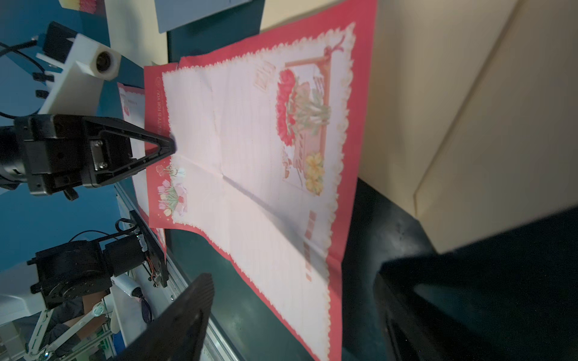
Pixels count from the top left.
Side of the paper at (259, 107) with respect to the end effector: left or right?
Left.

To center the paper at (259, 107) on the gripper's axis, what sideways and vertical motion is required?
Left 1.8 cm and up 6.6 cm.

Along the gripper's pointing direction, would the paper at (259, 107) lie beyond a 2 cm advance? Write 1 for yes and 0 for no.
1

